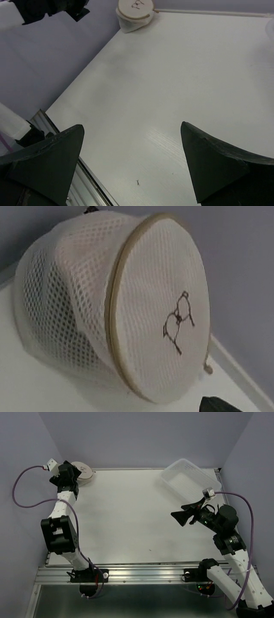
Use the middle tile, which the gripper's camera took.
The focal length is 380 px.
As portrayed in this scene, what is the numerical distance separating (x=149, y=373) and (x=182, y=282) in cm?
8.9

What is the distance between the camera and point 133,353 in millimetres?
290

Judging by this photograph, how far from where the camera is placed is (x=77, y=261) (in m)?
0.299

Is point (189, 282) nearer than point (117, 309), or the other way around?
point (117, 309)

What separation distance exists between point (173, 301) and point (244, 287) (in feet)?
0.403

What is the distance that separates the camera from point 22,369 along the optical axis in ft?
1.163

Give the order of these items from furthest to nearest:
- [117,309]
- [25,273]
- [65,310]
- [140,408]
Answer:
[140,408] > [25,273] > [65,310] > [117,309]

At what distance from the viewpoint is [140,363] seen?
0.297m

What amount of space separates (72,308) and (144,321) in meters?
0.059

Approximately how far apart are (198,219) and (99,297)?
181 millimetres

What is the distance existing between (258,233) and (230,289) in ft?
0.247

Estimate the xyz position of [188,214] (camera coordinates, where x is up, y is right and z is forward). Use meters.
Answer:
(0.096, 0.053, 0.415)

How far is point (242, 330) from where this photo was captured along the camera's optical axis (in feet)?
1.505

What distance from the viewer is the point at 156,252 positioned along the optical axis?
1.032 ft

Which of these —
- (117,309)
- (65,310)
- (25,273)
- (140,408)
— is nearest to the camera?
(117,309)

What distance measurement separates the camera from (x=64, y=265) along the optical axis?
0.975ft

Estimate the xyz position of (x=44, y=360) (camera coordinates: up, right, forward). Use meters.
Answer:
(-0.048, -0.088, 0.354)

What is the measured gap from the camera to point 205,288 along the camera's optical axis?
376 mm

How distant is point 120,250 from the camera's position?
0.947 feet

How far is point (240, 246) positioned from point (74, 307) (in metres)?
0.195

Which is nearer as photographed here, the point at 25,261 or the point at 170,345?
the point at 170,345

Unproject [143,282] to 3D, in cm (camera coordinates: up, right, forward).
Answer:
(2.0, 0.4, 30.1)
